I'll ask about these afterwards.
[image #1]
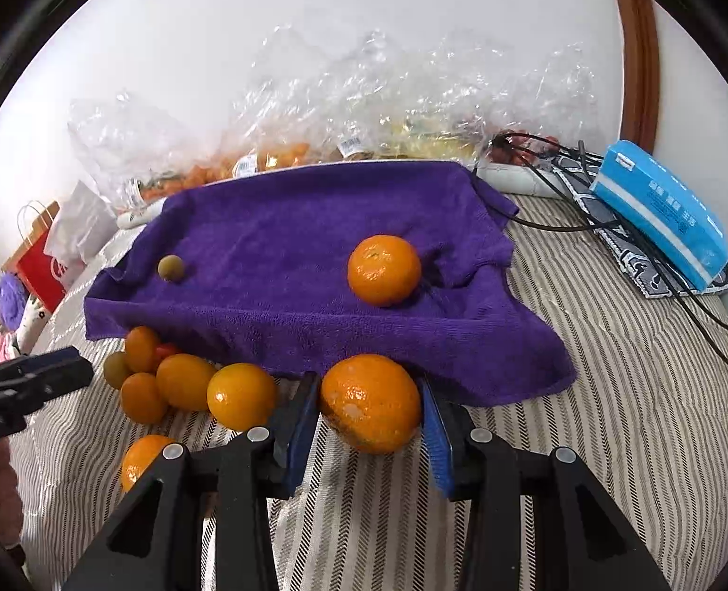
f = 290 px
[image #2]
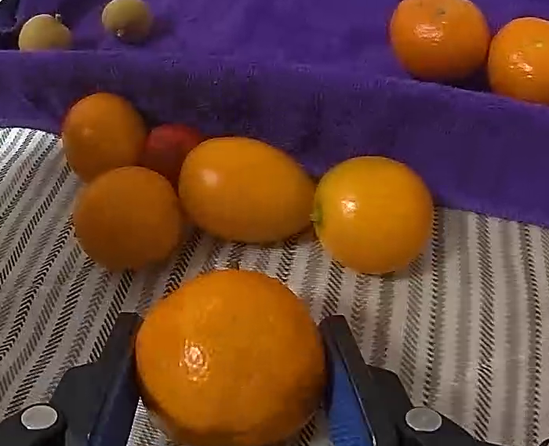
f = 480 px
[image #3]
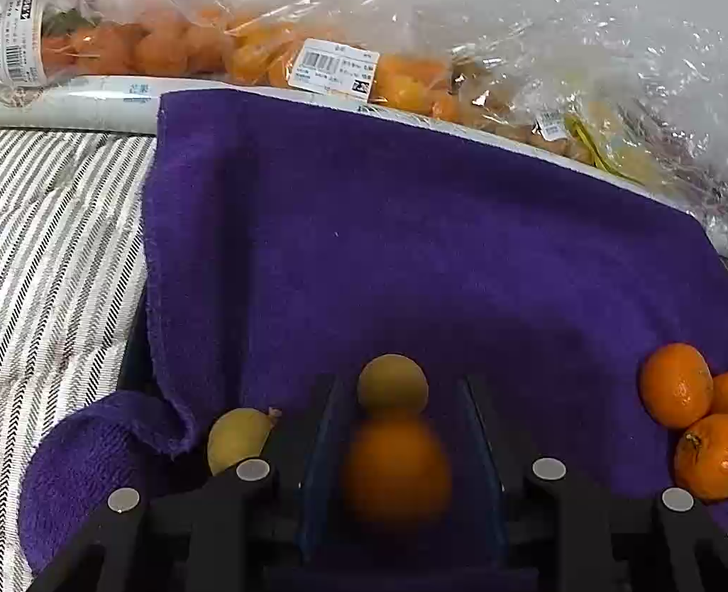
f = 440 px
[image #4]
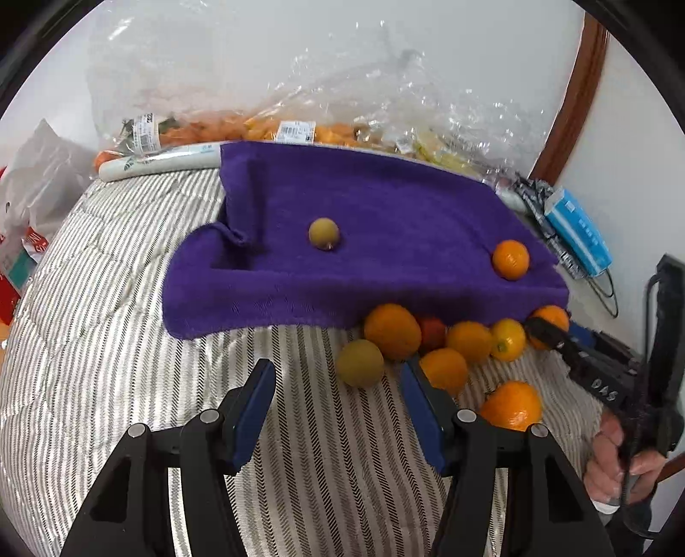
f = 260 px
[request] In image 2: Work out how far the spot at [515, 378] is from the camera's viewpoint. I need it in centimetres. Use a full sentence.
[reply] The spot at [515, 378] appears at a camera distance of 12.0cm.
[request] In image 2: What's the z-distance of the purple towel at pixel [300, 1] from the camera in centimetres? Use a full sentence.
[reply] The distance between the lens and the purple towel at pixel [300, 1] is 24.3cm.
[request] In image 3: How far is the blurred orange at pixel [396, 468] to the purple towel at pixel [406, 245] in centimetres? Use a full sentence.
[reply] A straight line from the blurred orange at pixel [396, 468] to the purple towel at pixel [406, 245] would be 11.7cm long.
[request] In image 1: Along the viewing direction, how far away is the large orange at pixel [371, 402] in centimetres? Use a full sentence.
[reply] Looking through the camera, the large orange at pixel [371, 402] is about 9.5cm away.
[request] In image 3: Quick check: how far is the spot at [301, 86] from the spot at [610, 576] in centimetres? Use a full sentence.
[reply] The direct distance between the spot at [301, 86] and the spot at [610, 576] works out to 28.2cm.
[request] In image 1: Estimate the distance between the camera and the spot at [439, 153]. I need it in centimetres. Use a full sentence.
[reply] The distance between the lens and the spot at [439, 153] is 26.3cm.
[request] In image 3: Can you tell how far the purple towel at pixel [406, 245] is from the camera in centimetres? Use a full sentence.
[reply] From where the picture was taken, the purple towel at pixel [406, 245] is about 20.4cm away.
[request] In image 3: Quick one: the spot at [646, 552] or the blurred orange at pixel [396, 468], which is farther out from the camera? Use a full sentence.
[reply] From the camera's viewpoint, the farther of the blurred orange at pixel [396, 468] and the spot at [646, 552] is the blurred orange at pixel [396, 468].
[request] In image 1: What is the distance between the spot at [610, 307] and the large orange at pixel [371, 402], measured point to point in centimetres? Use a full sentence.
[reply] The distance from the spot at [610, 307] to the large orange at pixel [371, 402] is 18.0cm.
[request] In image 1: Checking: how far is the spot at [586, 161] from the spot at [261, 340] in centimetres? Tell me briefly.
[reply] Straight-line distance, the spot at [586, 161] to the spot at [261, 340]: 37.5cm.
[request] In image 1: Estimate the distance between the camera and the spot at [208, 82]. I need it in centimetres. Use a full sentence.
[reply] The spot at [208, 82] appears at a camera distance of 30.2cm.
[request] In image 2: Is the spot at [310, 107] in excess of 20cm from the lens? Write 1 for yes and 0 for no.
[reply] 0
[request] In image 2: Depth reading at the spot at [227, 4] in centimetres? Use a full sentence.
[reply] Along the camera's viewing axis, the spot at [227, 4] is 24.6cm out.
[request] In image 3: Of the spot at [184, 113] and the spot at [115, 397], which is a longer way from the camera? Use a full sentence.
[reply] Depth comparison of the spot at [184, 113] and the spot at [115, 397]: the farther is the spot at [184, 113].
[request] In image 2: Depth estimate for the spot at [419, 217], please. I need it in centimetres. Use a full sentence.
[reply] The spot at [419, 217] lies at roughly 12.8cm from the camera.
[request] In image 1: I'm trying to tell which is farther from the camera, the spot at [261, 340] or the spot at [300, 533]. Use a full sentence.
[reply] Of the two, the spot at [261, 340] and the spot at [300, 533], the farther is the spot at [261, 340].
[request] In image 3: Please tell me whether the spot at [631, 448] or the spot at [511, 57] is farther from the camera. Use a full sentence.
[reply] Of the spot at [631, 448] and the spot at [511, 57], the camera is farther from the spot at [511, 57].
